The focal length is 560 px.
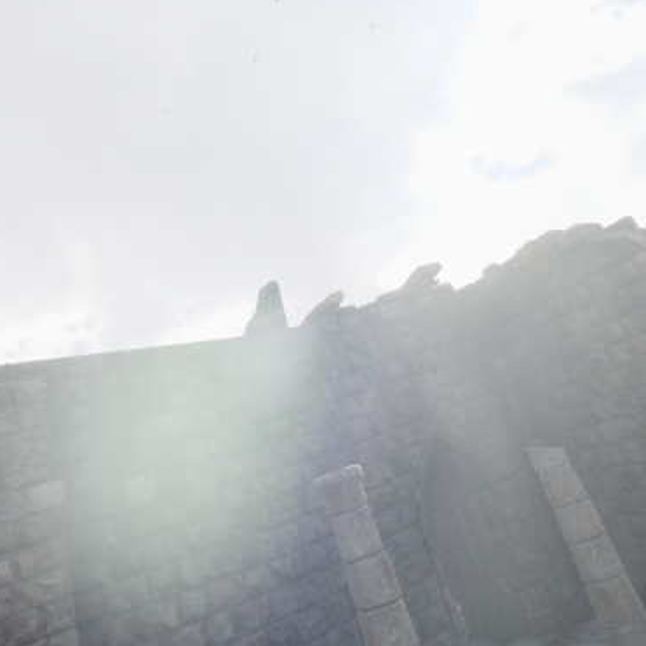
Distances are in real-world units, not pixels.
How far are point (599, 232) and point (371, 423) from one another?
5597mm

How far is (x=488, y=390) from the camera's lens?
1207cm

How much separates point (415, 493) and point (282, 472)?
8.59 feet

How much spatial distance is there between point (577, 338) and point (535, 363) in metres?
1.17

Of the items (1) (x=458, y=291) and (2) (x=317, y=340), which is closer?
(2) (x=317, y=340)

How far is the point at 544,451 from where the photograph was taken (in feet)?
26.7

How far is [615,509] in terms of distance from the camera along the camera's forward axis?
1048cm

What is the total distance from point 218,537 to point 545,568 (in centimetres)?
647

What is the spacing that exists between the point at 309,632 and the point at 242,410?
3.51 m

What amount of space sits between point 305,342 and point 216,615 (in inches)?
185

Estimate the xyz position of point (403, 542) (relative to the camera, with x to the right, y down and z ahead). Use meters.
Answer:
(1.39, 3.82, 9.85)

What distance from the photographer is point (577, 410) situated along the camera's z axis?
10917 mm

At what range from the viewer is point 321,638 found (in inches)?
339

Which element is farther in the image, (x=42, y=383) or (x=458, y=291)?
(x=458, y=291)

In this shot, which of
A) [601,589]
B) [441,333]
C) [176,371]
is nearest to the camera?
[601,589]

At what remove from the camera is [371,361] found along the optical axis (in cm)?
1109

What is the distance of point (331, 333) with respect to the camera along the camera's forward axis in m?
10.9

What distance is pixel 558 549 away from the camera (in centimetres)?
1117

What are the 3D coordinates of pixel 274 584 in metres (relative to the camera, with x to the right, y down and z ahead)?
(-0.74, 3.96, 8.62)

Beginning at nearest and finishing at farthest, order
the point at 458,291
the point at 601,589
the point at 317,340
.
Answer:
the point at 601,589 < the point at 317,340 < the point at 458,291

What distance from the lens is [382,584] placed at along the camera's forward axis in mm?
6155

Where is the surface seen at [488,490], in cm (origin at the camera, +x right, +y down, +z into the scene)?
(326, 330, 1111)

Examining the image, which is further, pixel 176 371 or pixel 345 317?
pixel 345 317
